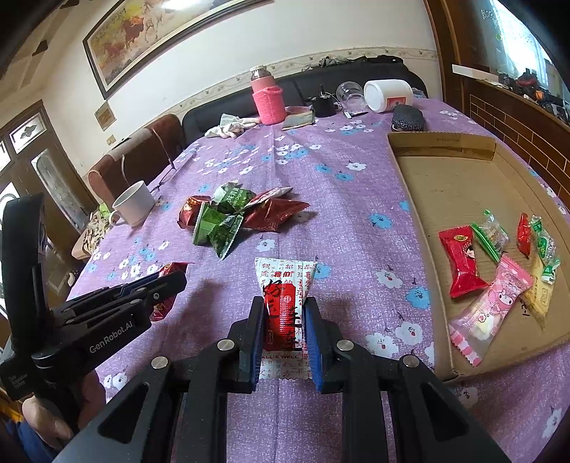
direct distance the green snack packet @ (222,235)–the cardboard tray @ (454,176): 0.30 m.
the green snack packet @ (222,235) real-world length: 0.04 m.
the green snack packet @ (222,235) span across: 0.03 m.
